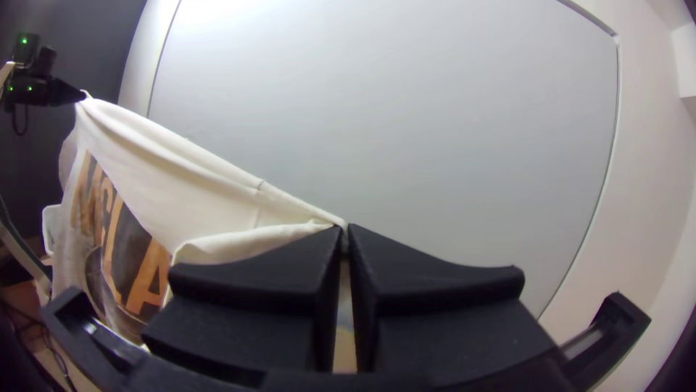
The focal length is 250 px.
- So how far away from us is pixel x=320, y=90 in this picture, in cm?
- Looks like 54.3 centimeters.
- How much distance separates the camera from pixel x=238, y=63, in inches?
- The camera is 23.1 inches from pixel x=238, y=63.
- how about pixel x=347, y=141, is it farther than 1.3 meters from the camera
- nope
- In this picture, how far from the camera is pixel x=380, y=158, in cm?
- Around 53.0 centimeters.
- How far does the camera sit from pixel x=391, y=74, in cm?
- 49.7 centimeters or so.
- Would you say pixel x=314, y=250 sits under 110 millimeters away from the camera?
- yep
